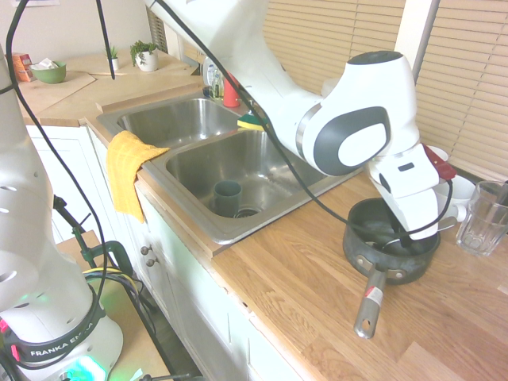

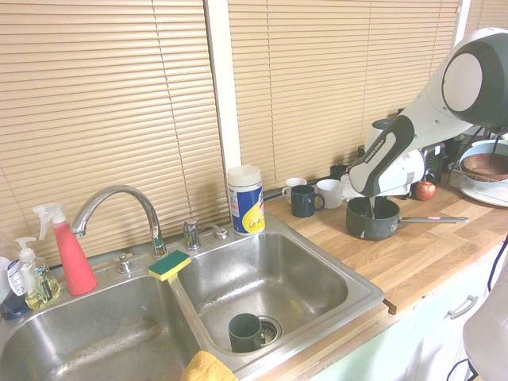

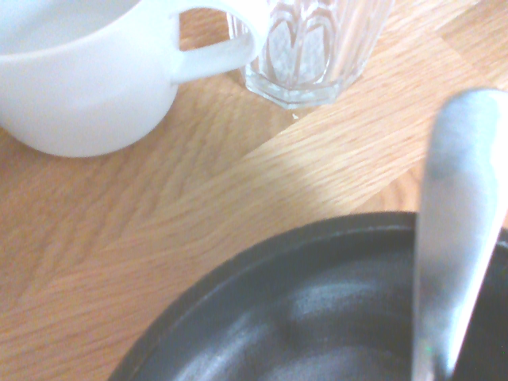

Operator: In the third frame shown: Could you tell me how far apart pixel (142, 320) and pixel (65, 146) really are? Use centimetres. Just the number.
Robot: 8.7
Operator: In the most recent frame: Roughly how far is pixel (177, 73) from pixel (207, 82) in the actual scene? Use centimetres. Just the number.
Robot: 3.6
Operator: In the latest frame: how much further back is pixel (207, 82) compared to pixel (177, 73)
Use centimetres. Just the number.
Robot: 3.4
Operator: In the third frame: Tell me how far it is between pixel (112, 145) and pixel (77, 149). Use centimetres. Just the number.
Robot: 1.6
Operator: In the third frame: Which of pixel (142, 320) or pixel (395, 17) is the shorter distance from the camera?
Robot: pixel (142, 320)
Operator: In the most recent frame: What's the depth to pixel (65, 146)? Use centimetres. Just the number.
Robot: 22.5
